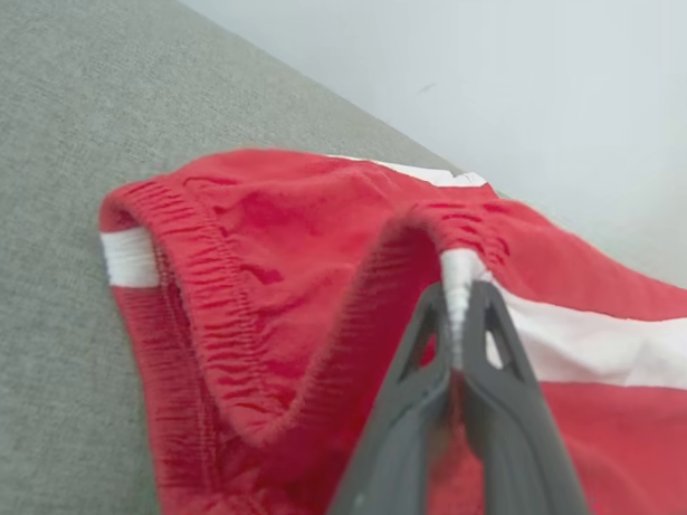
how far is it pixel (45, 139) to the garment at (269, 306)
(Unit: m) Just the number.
0.105
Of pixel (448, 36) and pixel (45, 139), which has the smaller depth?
pixel (45, 139)
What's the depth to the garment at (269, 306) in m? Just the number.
0.193
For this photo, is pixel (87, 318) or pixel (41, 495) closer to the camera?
pixel (41, 495)
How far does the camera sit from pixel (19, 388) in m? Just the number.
0.158
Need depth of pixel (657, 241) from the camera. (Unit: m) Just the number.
0.764
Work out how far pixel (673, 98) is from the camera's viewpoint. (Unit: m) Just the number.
0.617
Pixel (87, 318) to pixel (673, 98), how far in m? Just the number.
0.692
